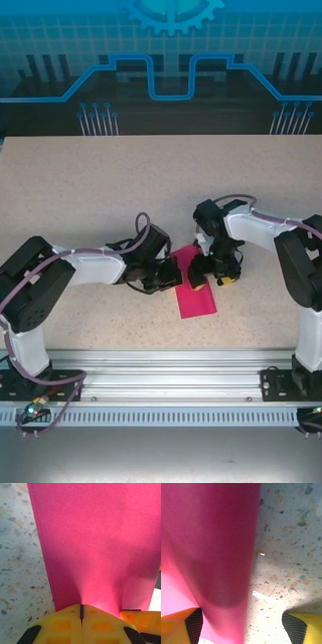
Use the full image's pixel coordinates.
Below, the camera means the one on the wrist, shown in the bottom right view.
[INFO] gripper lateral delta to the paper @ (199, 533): 0.8 inches left.
